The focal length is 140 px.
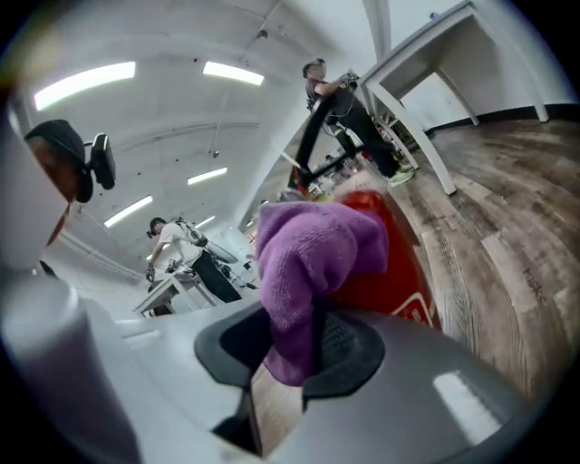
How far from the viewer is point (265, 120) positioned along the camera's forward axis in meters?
3.394

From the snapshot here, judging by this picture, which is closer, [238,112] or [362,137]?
[362,137]

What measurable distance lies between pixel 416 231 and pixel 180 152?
4.455m

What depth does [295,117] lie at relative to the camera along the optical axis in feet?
9.763

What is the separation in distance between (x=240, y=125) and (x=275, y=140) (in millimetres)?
1077

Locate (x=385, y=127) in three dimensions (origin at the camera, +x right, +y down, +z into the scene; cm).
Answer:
(93.0, -101.6, 103.0)

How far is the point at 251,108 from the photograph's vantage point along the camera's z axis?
9.413 feet

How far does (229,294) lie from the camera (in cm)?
137.5

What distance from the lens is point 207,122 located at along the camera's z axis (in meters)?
2.416

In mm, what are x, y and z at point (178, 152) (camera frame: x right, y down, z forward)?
(-2843, -1901, 2578)

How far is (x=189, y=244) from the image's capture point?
4.503 ft

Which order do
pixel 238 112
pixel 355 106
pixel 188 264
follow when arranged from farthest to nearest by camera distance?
1. pixel 238 112
2. pixel 188 264
3. pixel 355 106

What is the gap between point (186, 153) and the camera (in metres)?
2.802

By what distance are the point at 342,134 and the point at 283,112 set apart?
301.5cm

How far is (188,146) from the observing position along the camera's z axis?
266.7 cm

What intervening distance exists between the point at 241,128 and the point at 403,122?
4245 millimetres

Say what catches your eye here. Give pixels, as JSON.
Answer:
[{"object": "red extinguisher", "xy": [391, 264]}, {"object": "cloth", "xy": [307, 273]}]
